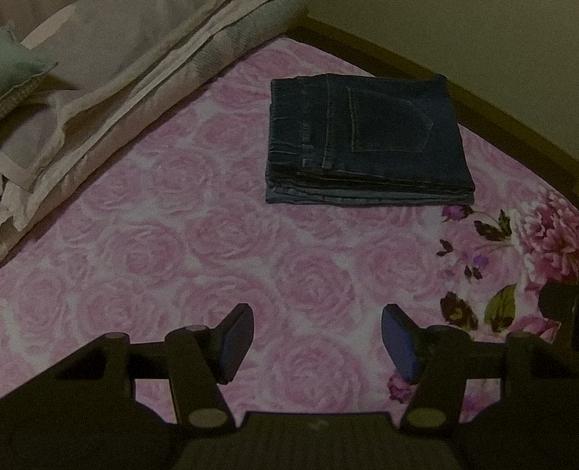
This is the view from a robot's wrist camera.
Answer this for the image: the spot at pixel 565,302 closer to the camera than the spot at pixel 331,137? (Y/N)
Y.
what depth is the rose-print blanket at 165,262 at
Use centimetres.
It's about 52.9 centimetres away.
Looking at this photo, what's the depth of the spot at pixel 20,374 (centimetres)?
44.1 centimetres, roughly.
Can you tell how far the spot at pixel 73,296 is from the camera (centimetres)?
Approximately 50.6 centimetres.
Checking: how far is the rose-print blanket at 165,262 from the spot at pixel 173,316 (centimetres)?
The distance is about 8.8 centimetres.
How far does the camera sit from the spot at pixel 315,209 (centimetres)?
Roughly 55.5 centimetres.
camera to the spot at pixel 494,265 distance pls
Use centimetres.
The camera is 47.6 centimetres from the spot at pixel 494,265.
